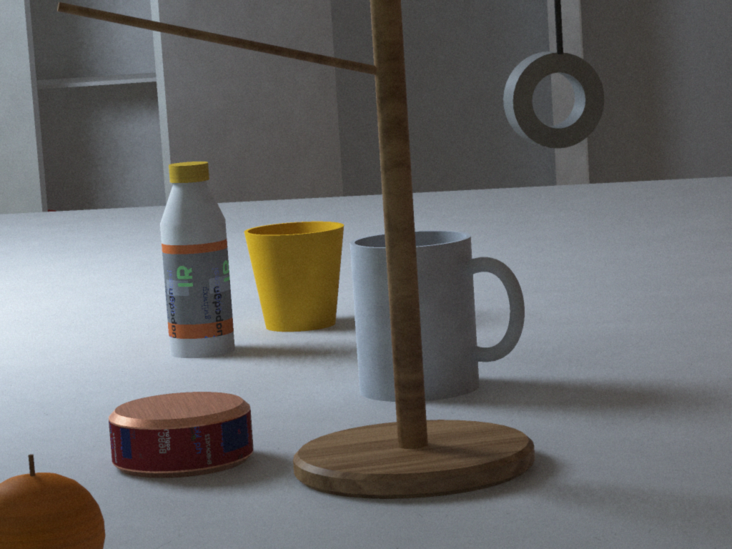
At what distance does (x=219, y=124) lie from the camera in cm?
300.3

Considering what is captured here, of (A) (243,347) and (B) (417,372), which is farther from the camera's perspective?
(A) (243,347)

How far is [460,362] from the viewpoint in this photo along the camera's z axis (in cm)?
143.8

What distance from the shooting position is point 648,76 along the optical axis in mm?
4094

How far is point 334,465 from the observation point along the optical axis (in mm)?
1208

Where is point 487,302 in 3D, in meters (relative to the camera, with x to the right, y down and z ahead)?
(0.101, 0.024, 1.807)

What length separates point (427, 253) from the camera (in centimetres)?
141.8

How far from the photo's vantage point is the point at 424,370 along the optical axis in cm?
142.8

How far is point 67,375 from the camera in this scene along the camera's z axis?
160.2cm

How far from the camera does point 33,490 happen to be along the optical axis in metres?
1.018

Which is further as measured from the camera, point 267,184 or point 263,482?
point 267,184

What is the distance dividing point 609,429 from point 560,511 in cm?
19.0

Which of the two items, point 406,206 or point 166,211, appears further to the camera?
point 166,211

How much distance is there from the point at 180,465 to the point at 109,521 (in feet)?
0.306

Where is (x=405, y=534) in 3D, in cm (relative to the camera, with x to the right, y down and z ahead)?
(2.0, 13.3, 110.8)

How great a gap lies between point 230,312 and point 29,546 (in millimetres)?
657

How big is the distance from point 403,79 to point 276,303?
54.1cm
